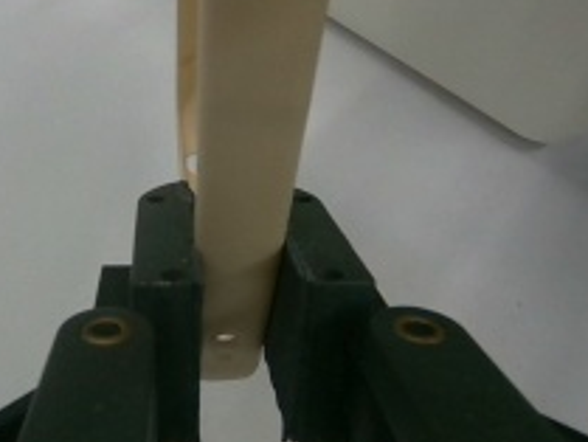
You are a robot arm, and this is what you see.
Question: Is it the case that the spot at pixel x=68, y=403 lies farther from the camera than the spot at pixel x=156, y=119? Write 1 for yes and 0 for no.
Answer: 0

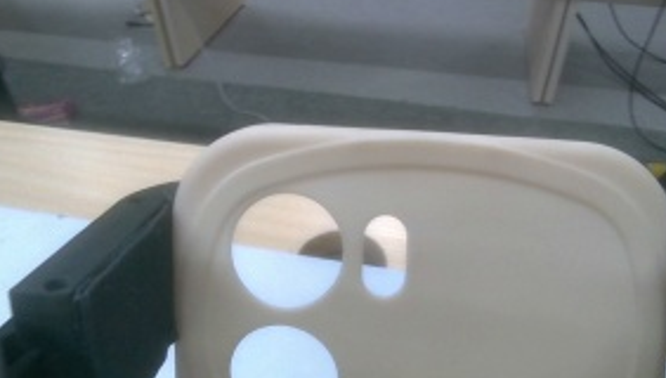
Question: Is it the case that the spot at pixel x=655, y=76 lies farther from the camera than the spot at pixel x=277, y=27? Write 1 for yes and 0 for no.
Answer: 0

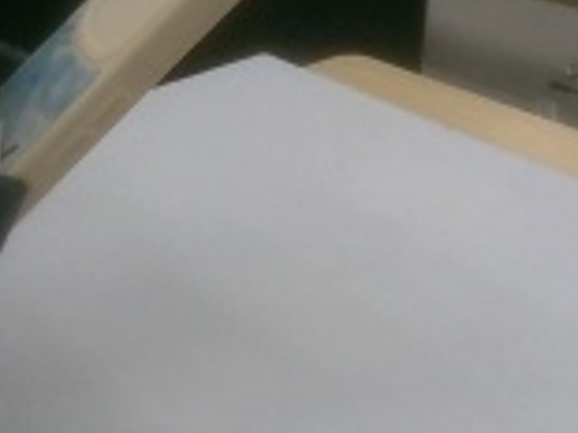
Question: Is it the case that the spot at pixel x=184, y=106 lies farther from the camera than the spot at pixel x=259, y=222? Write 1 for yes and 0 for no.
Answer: 1

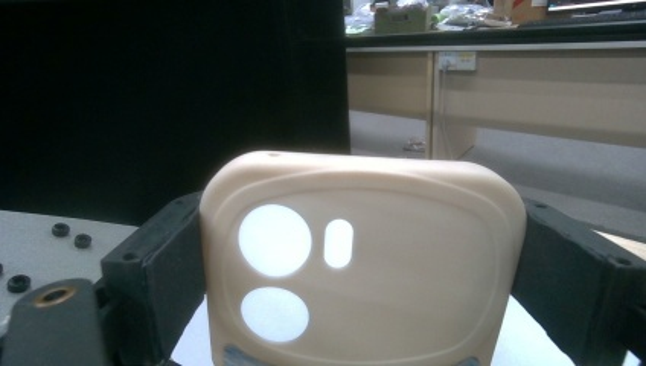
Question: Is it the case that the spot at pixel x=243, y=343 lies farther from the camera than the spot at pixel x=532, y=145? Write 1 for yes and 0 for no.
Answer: 0

